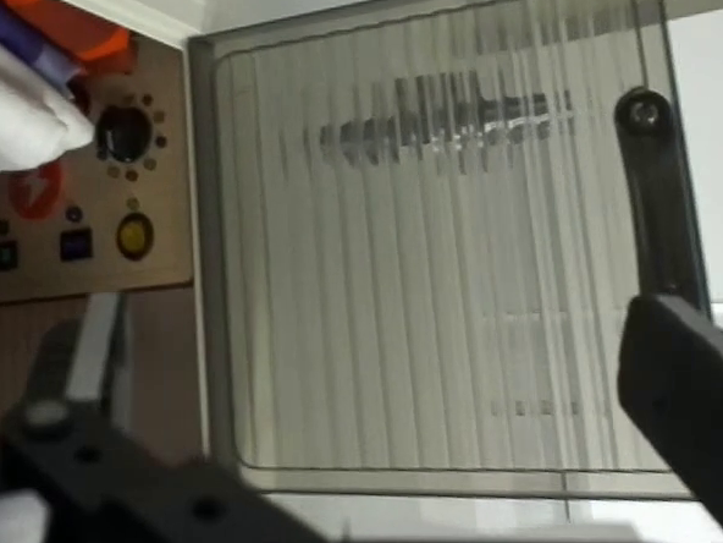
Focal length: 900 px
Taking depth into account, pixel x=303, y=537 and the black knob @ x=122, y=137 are 35.6 cm apart.
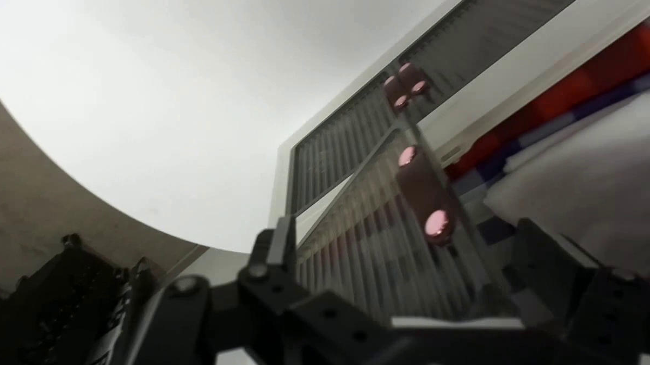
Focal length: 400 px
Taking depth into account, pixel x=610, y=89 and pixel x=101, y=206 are 179.9 cm apart.
